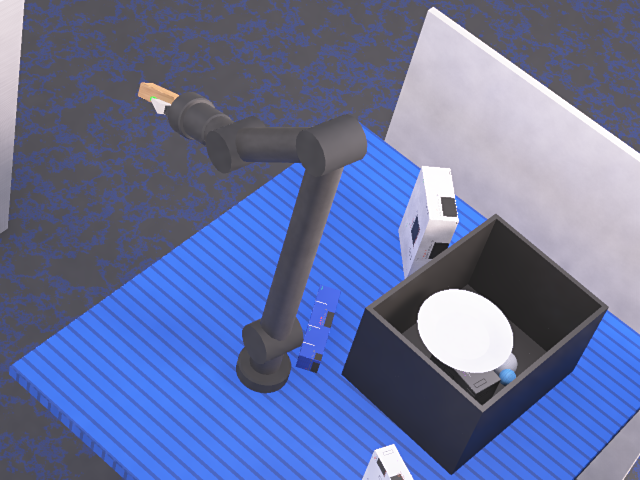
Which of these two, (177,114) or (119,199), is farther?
(119,199)

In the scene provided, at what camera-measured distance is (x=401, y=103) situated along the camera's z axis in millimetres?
3726

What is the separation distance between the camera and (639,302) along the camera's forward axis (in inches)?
139.40

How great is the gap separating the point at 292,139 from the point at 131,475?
2.350 feet

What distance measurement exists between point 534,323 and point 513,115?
0.549 meters

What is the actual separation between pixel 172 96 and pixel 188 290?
42.4 centimetres

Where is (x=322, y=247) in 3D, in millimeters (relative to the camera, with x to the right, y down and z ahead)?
(5, 16, 3279)

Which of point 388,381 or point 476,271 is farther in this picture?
point 476,271

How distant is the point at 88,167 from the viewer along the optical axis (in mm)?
4366

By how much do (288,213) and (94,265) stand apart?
0.991 m

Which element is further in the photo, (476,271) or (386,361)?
(476,271)

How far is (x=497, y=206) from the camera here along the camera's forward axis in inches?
145.21

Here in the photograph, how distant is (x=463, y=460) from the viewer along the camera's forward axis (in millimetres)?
2963

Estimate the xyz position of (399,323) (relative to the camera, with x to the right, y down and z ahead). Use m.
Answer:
(0.160, 0.168, 3.106)

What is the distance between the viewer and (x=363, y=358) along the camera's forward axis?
2.993 m

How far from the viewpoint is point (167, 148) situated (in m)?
4.475

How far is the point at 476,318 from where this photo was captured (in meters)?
3.031
